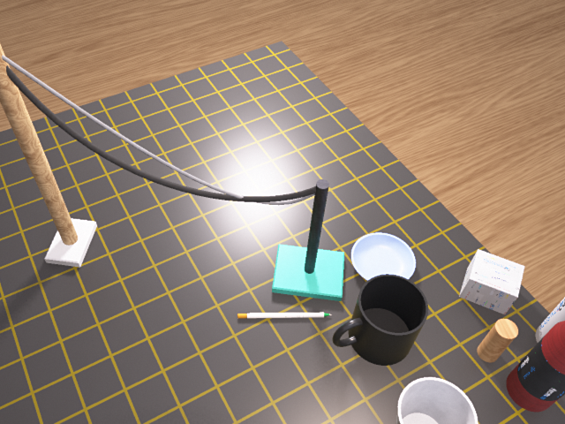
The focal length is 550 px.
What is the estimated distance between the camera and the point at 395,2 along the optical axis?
250.8 cm

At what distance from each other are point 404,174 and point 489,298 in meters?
0.275

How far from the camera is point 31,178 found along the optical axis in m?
0.949

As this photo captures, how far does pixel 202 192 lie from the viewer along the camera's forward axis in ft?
2.391

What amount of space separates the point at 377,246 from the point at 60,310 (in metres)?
0.493

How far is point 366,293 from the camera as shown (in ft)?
2.530

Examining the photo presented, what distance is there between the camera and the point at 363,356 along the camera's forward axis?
0.770m

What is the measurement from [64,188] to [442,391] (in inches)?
26.64

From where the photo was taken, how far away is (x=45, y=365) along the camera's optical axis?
74.2cm

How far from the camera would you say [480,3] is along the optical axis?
2529 mm

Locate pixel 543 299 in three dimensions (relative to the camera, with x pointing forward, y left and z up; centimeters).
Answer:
(157.3, -72.0, -24.3)

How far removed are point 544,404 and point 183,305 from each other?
497 mm

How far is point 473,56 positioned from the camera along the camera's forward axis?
2.275 metres

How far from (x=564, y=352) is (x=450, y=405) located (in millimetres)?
146

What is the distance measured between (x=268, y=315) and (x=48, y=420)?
321mm

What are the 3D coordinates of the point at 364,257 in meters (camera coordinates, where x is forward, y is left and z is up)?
(0.876, -0.127, -0.071)

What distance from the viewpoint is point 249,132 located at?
104.8 cm

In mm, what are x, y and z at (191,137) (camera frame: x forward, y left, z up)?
(1032, 172, 140)
